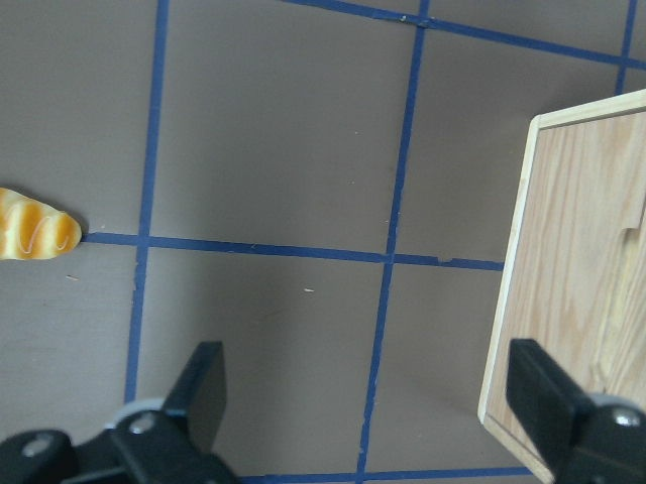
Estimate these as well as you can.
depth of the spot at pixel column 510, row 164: 20 inches
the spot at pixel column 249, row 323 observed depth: 18 inches
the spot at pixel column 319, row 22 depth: 17 inches
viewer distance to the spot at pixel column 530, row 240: 19 inches
